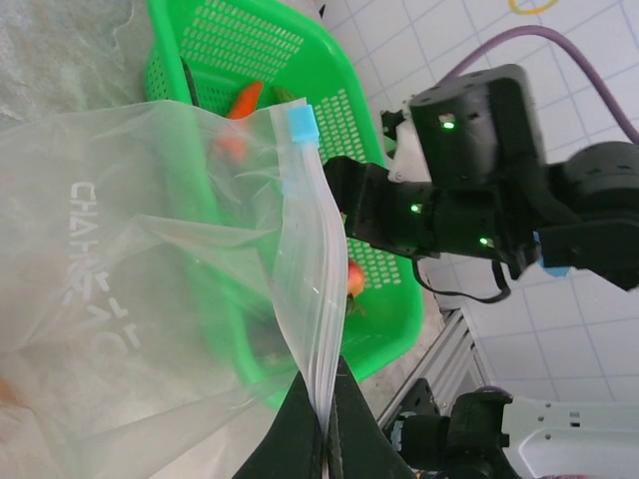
1. Of pixel [387, 205] and pixel [431, 43], which sits deeper in the scene?
pixel [431, 43]
2. From this vantage point, how far off is pixel [77, 184]? In centimetres, please.
30.2
3. Estimate how far from the lens pixel [549, 298] is. In centimetres, please.
65.4
4. how far away is pixel [229, 445] from the camera in this shot
In centimetres, please.
33.3
5. In this picture, how far from the camera is pixel [600, 132]? In centimetres, please.
55.3
6. So how far away from us is pixel [507, 26] in this picture? In centimetres, please.
57.9
7. Next, the distance between pixel [387, 205] and pixel [229, 445]. In centimetres, please.
24.4
